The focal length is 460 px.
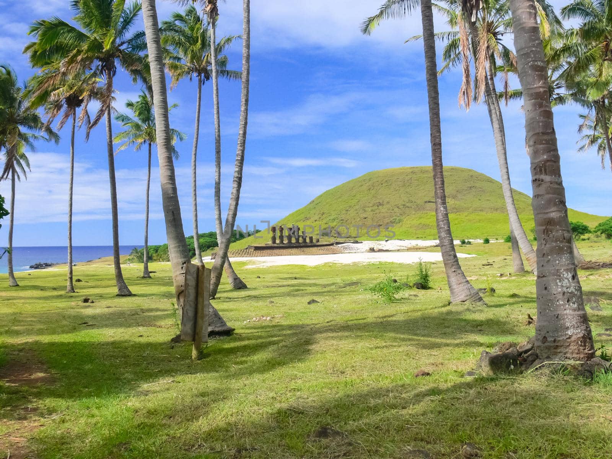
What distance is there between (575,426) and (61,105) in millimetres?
26518

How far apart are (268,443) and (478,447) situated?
74.2 inches

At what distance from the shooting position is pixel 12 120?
28172mm

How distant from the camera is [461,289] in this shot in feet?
40.2

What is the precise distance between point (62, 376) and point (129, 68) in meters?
18.5

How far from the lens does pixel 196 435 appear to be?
4668 mm

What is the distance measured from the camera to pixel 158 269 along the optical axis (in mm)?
41750

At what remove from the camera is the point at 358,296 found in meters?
15.5

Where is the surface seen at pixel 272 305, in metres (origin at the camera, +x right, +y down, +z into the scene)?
(-1.08, 2.41, 14.61)

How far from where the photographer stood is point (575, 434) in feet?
13.5

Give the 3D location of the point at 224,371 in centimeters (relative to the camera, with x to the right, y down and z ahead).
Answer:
(-126, 221, 714)

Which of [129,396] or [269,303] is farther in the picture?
[269,303]

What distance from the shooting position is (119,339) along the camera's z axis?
10.0 meters

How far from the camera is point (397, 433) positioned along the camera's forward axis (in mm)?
4352

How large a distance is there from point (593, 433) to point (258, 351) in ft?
18.0

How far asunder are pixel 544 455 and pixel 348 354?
13.4ft

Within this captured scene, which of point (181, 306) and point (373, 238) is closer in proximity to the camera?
point (181, 306)

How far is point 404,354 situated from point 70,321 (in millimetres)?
9815

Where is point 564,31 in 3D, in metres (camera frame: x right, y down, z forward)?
(13.42, -10.30, 23.89)

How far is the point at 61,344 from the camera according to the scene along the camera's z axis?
31.4 feet

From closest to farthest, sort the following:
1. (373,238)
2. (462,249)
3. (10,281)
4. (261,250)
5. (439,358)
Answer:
1. (439,358)
2. (10,281)
3. (462,249)
4. (261,250)
5. (373,238)

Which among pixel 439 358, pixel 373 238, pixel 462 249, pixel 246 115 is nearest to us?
pixel 439 358

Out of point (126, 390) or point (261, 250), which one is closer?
point (126, 390)
